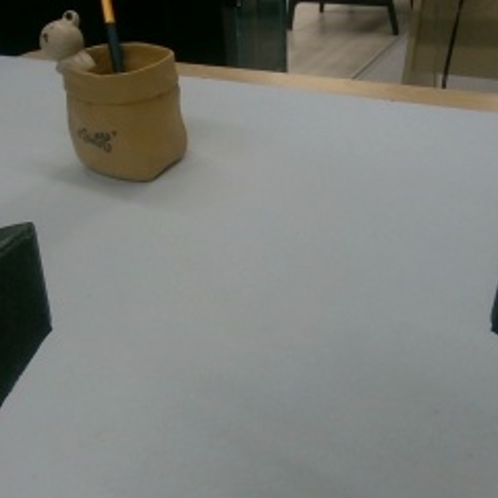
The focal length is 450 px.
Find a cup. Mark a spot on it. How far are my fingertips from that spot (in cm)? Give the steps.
Where the fingertips would meet: pixel (273, 275), depth ≈ 11.2 cm
Cup: pixel (127, 127), depth ≈ 29.6 cm
Ahead = object depth - fingertip depth = 29.6 - 11.2 = 18.4 cm
Right of the fingertips ≈ -8.1 cm
Down from the fingertips ≈ -8.6 cm
Straight-line distance = √(ahead² + right² + down²) = √(18.4² + (-8.1)² + (-8.6)²) = 21.9 cm
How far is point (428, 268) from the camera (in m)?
0.228
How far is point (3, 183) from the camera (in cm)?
34.0
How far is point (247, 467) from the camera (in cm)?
15.7
